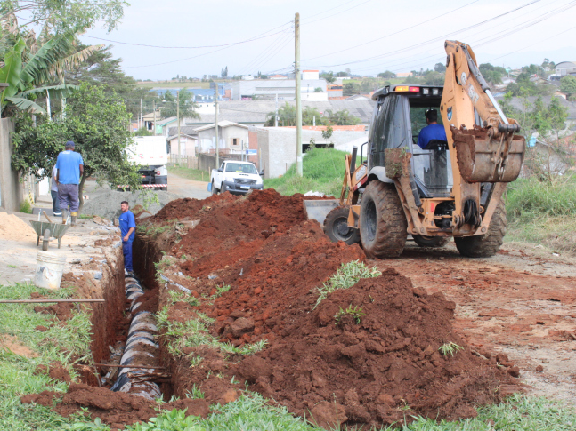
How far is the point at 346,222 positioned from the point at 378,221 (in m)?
2.18

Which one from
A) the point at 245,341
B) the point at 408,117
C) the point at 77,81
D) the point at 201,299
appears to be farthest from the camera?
the point at 77,81

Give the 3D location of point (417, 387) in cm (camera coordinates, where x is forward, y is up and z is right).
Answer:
(409, -123, 93)

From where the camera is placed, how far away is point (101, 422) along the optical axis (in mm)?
3761

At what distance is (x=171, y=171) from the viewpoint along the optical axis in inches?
2058

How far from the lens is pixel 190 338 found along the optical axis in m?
5.66

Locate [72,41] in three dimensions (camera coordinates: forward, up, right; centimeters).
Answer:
(1626, 494, -610)

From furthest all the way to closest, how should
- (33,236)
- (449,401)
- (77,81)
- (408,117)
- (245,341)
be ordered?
(77,81)
(33,236)
(408,117)
(245,341)
(449,401)

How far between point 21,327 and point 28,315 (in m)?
0.37

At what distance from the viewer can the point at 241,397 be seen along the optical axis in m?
4.16

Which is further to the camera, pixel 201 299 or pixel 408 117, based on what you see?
pixel 408 117

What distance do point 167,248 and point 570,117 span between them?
49.5 m

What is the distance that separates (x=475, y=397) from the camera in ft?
12.6

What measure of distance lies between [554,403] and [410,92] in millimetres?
6160

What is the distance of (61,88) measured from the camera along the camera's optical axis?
16.1 m

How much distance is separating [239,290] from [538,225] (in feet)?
24.0

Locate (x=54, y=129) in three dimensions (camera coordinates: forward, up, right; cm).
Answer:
(1496, 225, -608)

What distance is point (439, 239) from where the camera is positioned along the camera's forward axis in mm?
10302

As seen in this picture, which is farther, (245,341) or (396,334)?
(245,341)

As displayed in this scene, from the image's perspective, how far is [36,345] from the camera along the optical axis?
5208mm

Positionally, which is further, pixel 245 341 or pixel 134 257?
pixel 134 257

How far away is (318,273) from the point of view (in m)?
6.28

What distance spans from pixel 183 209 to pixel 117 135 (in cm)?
279
